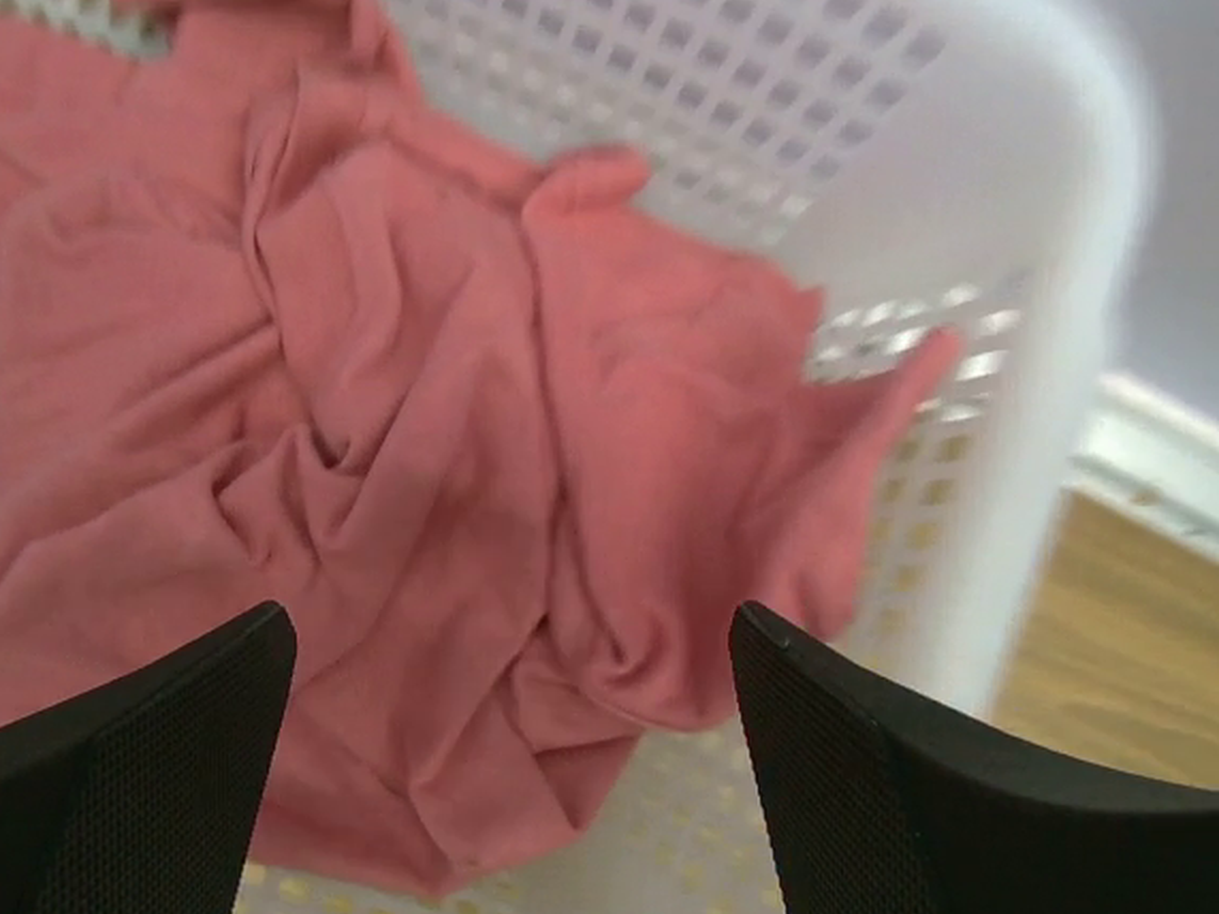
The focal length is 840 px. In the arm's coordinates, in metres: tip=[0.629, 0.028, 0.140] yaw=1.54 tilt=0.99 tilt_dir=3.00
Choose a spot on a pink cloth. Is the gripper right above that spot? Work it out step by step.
Pink cloth: at (267, 336)
Going straight down, the gripper lands at: (479, 605)
Gap right in the image ~ -0.054 m
Gap up in the image ~ 0.070 m
Image right, in the arm's axes = (cos(yaw), sin(yaw)) = (cos(1.54), sin(1.54)) = (0.031, 1.000)
Image up, in the arm's axes = (-sin(yaw), cos(yaw)) = (-1.000, 0.031)
Move = gap right * image right + gap up * image up = -0.054 * (0.031, 1.000) + 0.070 * (-1.000, 0.031) = (-0.072, -0.052) m
Target = tip + move = (0.629, 0.028) + (-0.072, -0.052) = (0.557, -0.024) m
Length of the move = sqrt((-0.072)**2 + (-0.052)**2) = 0.089 m
Lined up (within 0.02 m)? 0.089 >= 0.02, so no
